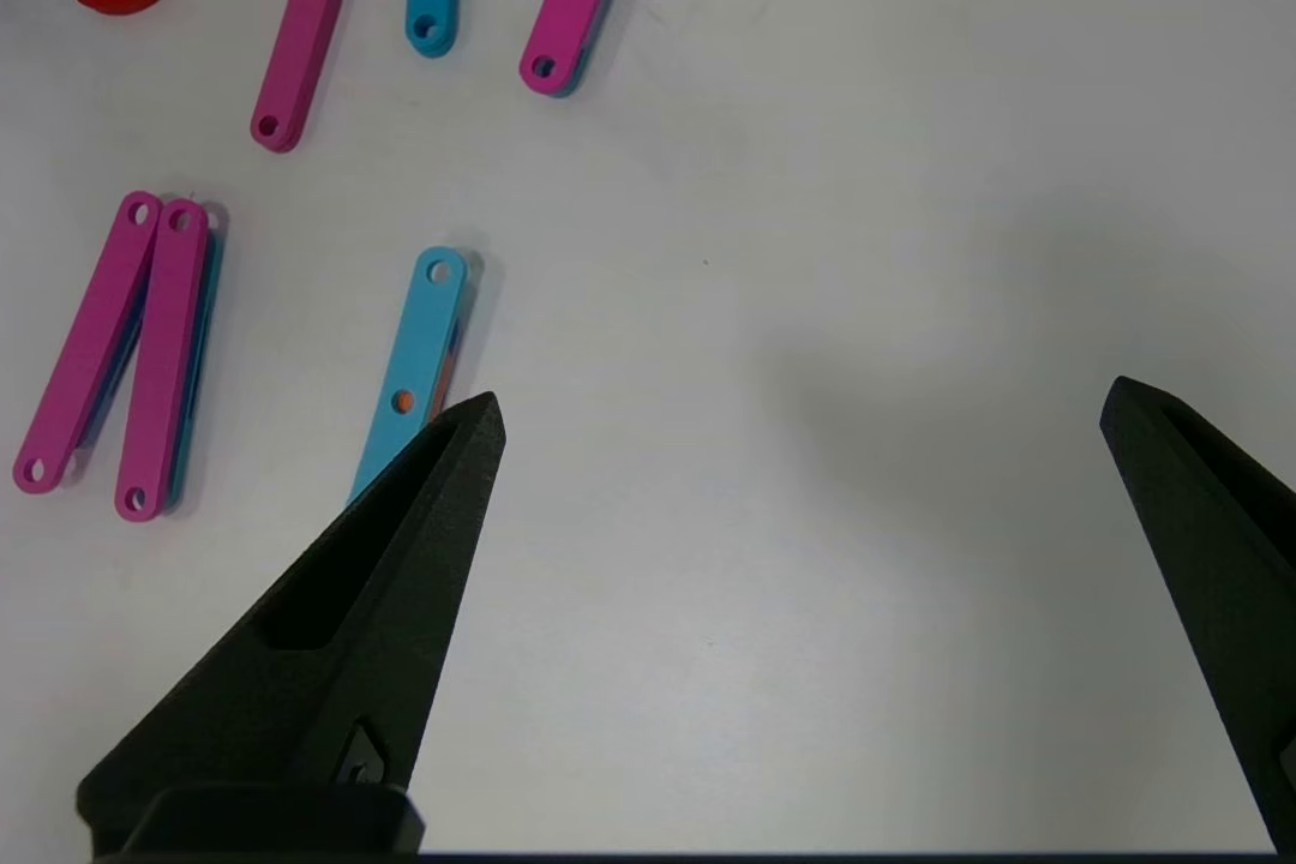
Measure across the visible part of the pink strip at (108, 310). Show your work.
Actual span ≈ 12.8 cm
Edges: (35, 493), (155, 197)
Apparent span = √((155 − 35)² + (493 − 197)²) = 319 px
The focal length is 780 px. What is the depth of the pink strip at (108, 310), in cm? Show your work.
Distance from the camera = focal length × actual span / apparent span = 780 × 12.8 / 319 = 31.3 cm
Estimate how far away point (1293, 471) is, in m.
0.25
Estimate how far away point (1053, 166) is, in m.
0.27
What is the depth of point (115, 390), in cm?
32.1
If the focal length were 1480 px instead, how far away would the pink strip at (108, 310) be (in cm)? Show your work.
Distance from the camera = focal length × actual span / apparent span = 1480 × 12.8 / 319 = 59.4 cm
